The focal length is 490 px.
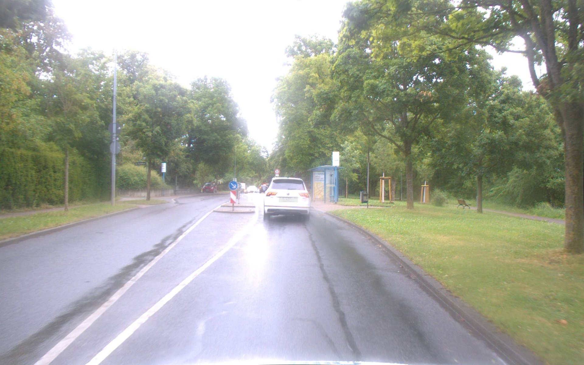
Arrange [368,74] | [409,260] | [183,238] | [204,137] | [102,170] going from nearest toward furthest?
1. [409,260]
2. [183,238]
3. [368,74]
4. [102,170]
5. [204,137]

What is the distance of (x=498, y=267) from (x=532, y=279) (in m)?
1.08

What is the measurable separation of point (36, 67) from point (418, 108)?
72.6 ft

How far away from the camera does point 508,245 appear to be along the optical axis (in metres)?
11.4

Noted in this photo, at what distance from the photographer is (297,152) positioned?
1899 inches

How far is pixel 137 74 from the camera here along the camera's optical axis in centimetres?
6190

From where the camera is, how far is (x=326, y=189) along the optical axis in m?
36.3

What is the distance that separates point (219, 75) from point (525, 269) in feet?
217

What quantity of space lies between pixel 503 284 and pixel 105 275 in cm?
597

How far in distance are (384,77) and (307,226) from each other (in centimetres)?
869

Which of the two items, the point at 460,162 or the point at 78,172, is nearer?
the point at 78,172

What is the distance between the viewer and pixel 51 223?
13.7 meters

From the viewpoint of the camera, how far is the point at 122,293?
21.3ft

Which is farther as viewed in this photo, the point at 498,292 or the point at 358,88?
the point at 358,88

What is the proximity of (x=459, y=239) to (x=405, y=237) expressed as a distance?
136 centimetres

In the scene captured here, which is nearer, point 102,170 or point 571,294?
point 571,294

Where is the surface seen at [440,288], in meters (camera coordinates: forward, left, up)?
(6.99, -2.05, -1.47)

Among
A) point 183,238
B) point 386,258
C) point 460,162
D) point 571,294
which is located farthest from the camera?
point 460,162

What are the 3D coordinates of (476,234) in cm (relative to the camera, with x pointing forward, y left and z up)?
(1385, -506, -149)

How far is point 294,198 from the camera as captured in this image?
18.1 meters

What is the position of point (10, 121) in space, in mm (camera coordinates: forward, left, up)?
(19541, 11408, 2197)

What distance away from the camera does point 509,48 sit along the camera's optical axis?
9.78 metres

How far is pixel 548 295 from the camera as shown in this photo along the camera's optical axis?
6.37 m
